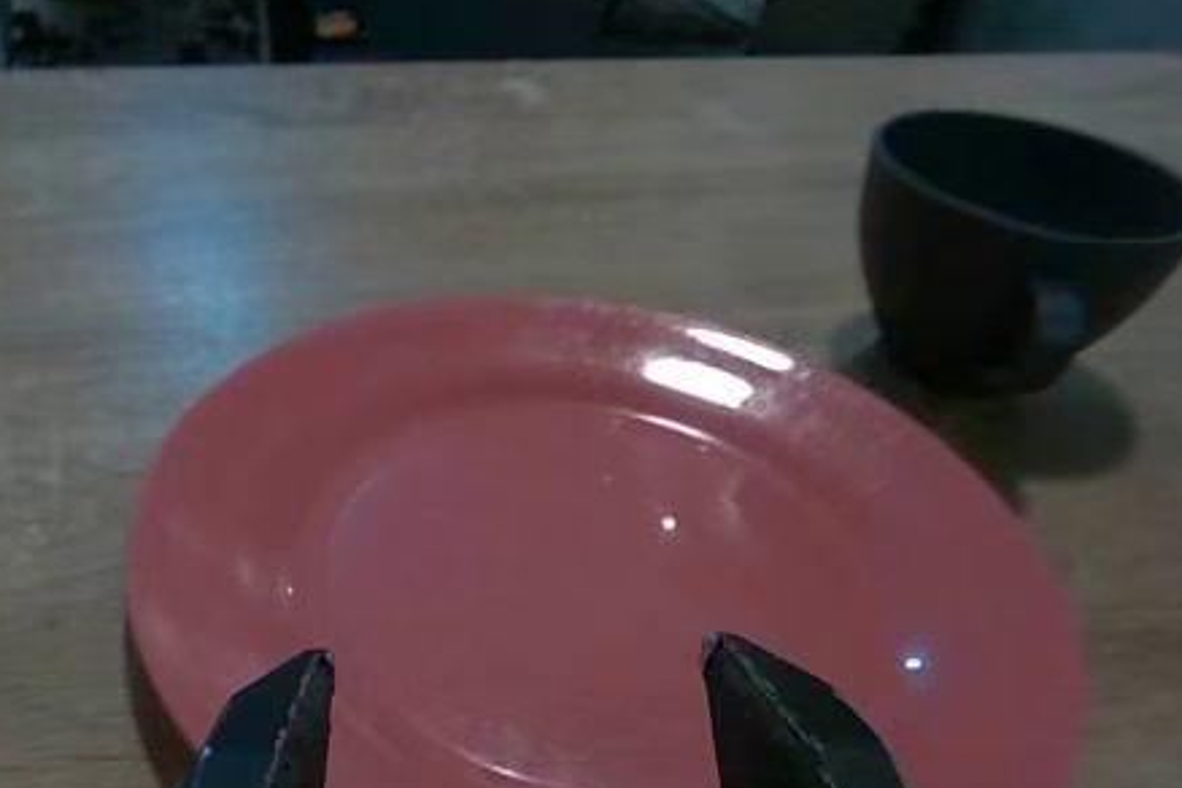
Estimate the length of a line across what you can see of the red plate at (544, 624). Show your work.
Real span: about 20.2 cm
Edge pixels: (130, 565), (1083, 701)
Span in pixels = sqrt((1083 - 130)^2 + (701 - 565)^2) = 963 px
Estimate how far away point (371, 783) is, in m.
0.207
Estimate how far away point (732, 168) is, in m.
0.487
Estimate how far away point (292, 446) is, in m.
0.286
